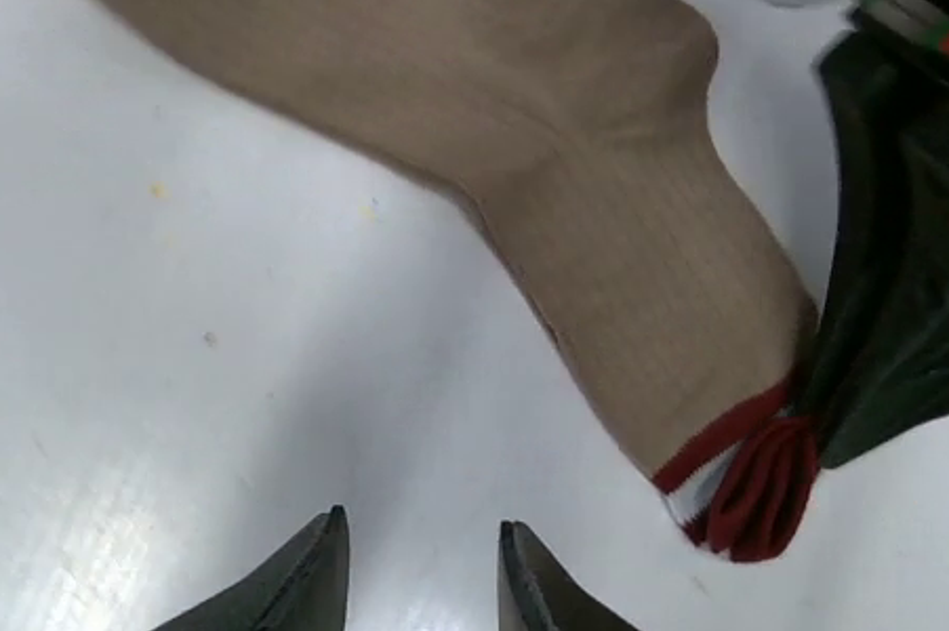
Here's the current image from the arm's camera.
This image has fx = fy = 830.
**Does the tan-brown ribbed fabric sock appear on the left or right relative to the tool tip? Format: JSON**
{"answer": "right"}

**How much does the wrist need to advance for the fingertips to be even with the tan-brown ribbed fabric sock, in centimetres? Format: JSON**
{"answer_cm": 16}

